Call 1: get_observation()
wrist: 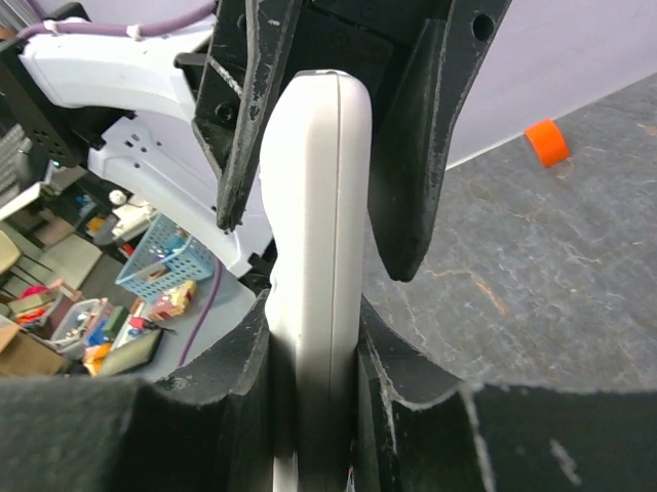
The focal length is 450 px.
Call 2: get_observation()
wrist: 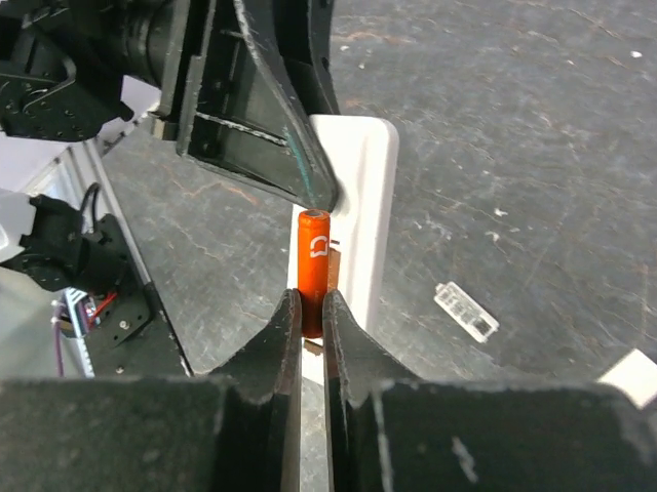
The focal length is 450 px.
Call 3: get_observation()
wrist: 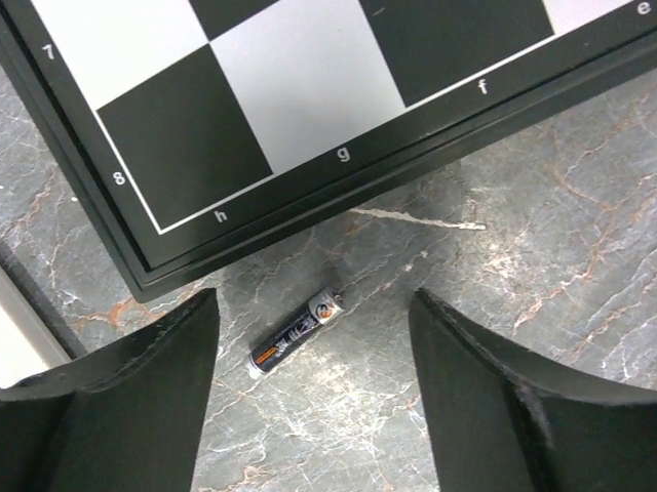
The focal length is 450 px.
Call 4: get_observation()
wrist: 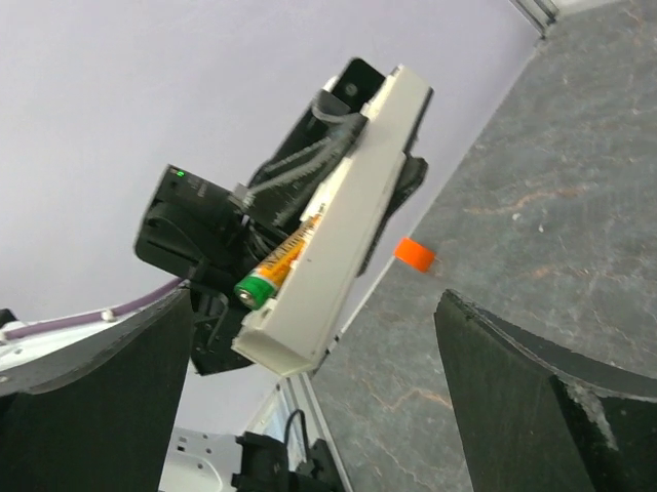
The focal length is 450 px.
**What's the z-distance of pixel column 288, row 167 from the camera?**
226mm

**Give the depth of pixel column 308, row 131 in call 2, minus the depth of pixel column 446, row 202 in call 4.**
-486mm

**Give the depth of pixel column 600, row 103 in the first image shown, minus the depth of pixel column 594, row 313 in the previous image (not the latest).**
425mm

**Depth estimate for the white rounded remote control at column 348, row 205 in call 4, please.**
161mm

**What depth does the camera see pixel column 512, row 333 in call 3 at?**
153mm

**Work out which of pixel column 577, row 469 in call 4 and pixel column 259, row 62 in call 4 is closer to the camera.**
pixel column 577, row 469 in call 4

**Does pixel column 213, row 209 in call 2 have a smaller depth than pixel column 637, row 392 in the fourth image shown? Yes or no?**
no

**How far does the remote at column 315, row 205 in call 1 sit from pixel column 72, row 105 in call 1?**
389mm

